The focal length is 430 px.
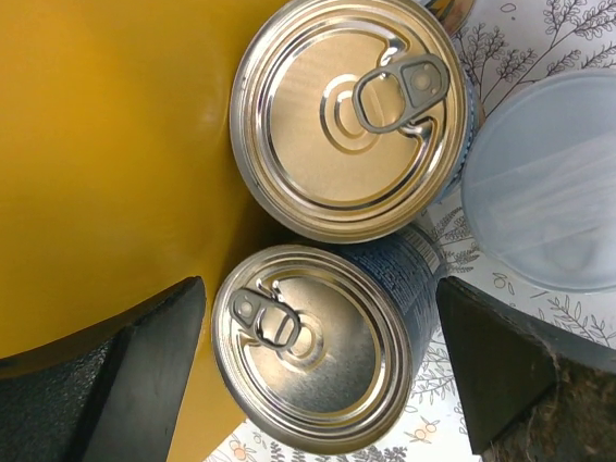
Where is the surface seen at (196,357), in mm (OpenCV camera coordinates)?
(-46, 52, 178)

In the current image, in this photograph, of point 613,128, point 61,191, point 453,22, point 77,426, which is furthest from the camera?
point 453,22

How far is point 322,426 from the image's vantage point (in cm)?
16.8

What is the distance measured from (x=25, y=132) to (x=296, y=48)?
0.293ft

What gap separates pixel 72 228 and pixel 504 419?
11.7cm

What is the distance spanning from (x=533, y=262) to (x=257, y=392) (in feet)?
0.398

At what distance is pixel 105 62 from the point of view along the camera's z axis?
11.0 centimetres

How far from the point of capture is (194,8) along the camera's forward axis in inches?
5.26

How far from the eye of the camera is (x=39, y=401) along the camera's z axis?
65mm

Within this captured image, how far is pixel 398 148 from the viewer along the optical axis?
142 mm

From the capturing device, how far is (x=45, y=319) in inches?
4.37

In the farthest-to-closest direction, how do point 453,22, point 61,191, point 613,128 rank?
point 453,22 → point 613,128 → point 61,191

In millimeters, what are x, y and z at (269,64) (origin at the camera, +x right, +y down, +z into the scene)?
(-14, -60, 153)

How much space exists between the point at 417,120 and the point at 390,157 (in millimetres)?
15

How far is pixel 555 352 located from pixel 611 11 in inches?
7.65

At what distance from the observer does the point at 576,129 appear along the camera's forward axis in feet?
0.441

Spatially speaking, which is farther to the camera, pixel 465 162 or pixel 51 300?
pixel 465 162

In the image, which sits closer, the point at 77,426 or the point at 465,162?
the point at 77,426

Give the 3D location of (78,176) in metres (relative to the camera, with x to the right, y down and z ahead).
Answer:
(-0.059, -0.014, 0.111)

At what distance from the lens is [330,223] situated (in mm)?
153

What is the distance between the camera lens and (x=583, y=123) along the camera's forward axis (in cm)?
13.3

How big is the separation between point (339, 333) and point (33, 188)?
10.8 cm
